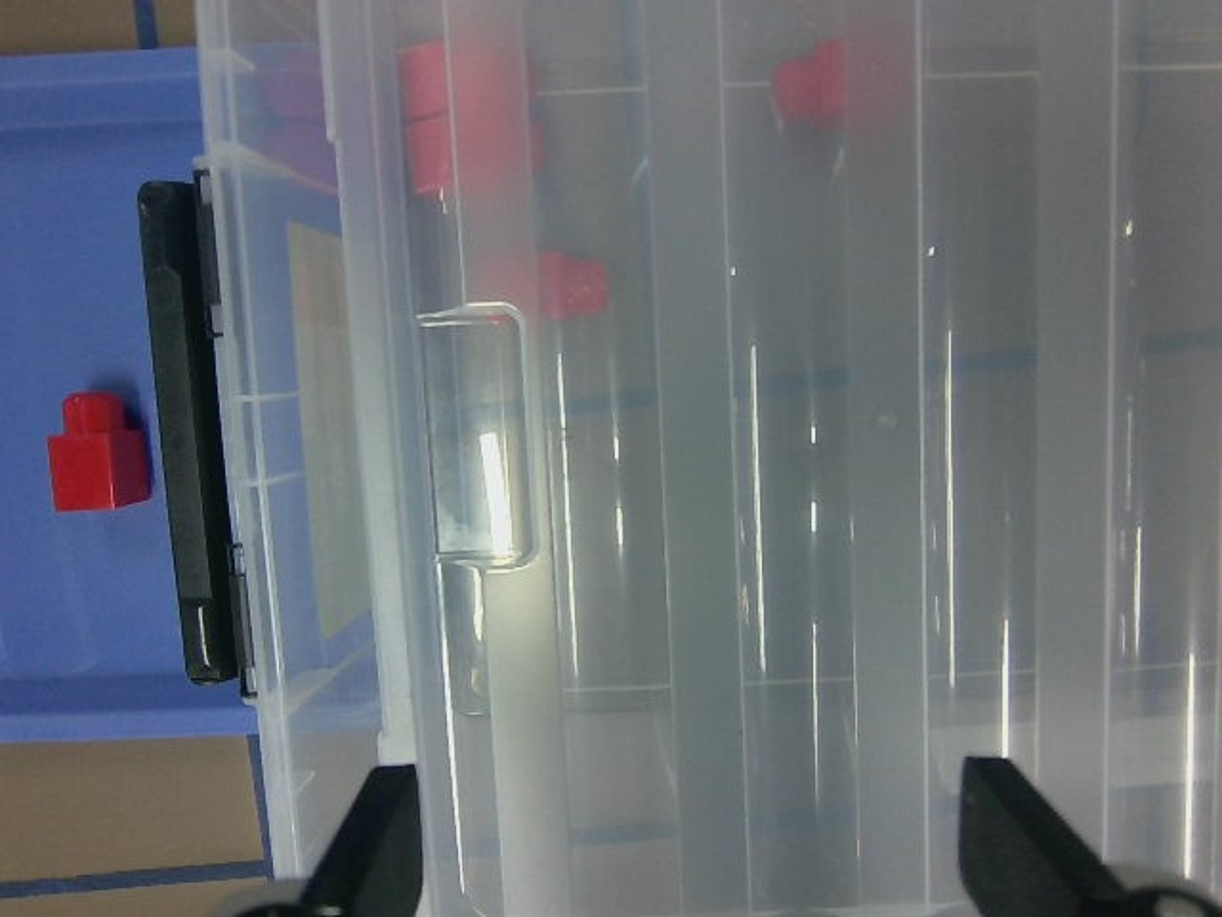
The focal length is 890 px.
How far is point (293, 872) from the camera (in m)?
0.301
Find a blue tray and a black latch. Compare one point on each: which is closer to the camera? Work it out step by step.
Blue tray: at (77, 249), depth ≈ 44.5 cm
Black latch: at (191, 442), depth ≈ 30.9 cm
Compare the depths: 30.9 < 44.5
Closer to the camera: black latch
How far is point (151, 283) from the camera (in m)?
0.305
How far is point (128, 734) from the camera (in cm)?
45.2
